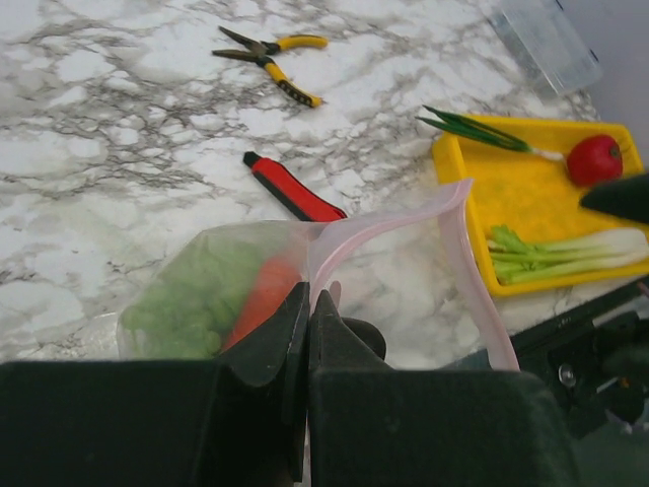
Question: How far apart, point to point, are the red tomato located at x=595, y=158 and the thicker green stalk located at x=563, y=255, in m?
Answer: 0.17 m

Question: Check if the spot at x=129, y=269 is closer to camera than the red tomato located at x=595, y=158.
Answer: yep

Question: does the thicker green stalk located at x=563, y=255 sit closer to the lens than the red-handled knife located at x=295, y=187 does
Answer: nope

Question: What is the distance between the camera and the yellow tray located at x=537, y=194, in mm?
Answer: 623 mm

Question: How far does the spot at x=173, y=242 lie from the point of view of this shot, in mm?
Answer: 421 mm

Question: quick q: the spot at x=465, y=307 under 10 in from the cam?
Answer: nope

